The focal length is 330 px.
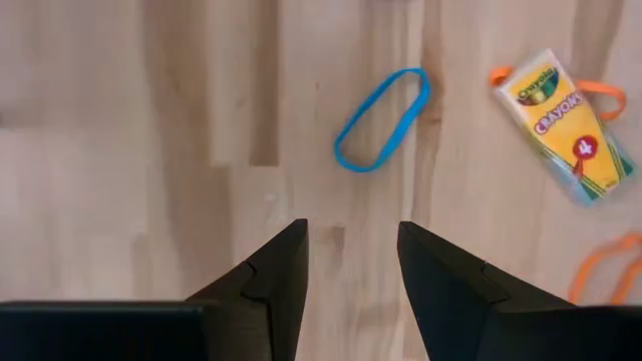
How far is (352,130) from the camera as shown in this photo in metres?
0.210

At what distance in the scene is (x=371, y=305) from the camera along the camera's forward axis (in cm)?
22.7

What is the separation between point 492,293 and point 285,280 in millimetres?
41

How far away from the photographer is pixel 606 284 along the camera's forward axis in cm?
22.3

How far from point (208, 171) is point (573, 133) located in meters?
0.229

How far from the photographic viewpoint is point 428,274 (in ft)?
0.266

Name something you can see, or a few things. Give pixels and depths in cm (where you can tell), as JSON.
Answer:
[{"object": "yellow crayon box", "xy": [567, 126], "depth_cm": 19.3}, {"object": "orange band", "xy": [602, 90]}]

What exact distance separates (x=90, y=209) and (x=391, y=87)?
0.217 meters

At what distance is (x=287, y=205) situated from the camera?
0.714ft

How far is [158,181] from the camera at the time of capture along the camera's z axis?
0.708ft

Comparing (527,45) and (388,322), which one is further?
(388,322)

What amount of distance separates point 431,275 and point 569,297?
214 millimetres

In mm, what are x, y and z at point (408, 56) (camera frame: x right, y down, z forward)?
(54, -79, 203)

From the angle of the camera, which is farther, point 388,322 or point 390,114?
point 388,322

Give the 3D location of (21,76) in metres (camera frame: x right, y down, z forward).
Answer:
(-0.194, -0.068, 0.206)

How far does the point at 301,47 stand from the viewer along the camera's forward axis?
0.203 m

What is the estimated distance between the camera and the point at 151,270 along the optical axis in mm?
225
